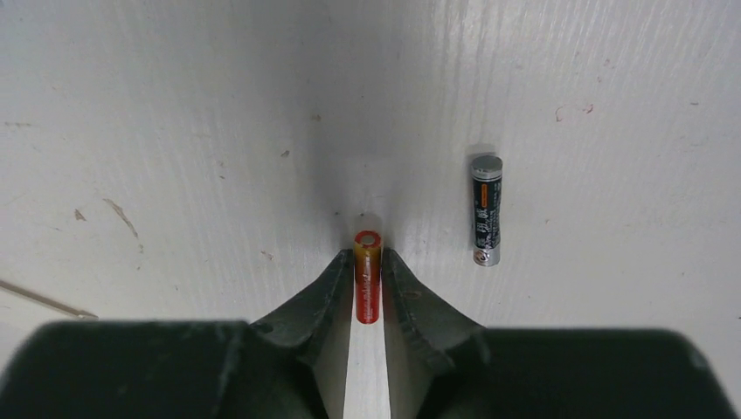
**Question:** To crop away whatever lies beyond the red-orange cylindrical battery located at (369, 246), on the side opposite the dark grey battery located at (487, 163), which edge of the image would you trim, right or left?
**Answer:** Left.

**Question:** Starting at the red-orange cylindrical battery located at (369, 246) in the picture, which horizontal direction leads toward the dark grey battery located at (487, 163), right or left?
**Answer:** Right.

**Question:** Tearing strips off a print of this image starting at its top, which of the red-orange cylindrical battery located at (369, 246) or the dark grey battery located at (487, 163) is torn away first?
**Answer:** The dark grey battery.

